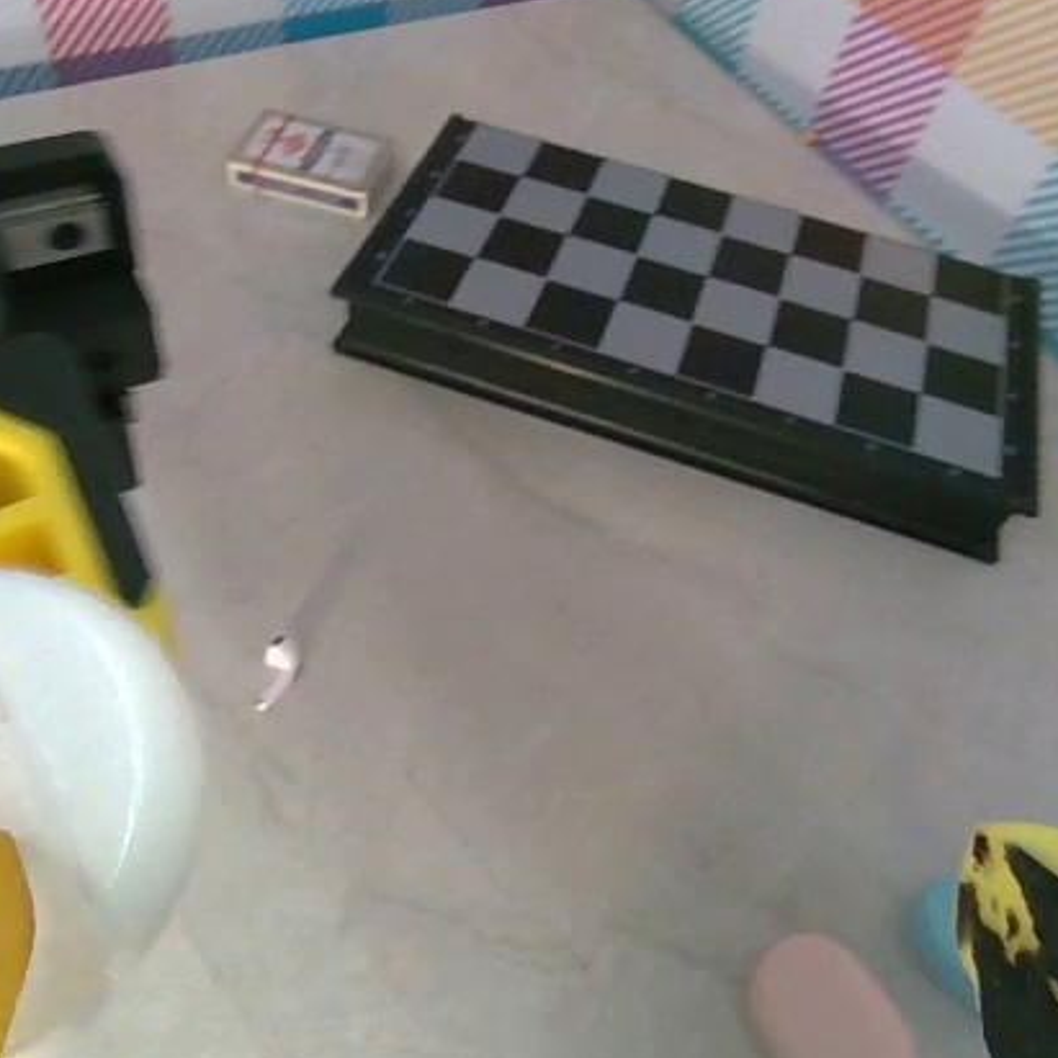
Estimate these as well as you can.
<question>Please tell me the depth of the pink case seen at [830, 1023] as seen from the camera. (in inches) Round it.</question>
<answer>The camera is 13 in from the pink case seen at [830, 1023].</answer>
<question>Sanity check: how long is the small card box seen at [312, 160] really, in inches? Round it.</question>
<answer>Probably 4 in.</answer>
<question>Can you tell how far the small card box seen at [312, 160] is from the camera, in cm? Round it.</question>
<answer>Somewhere near 62 cm.</answer>
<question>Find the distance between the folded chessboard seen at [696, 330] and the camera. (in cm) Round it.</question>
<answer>Depth: 52 cm.</answer>
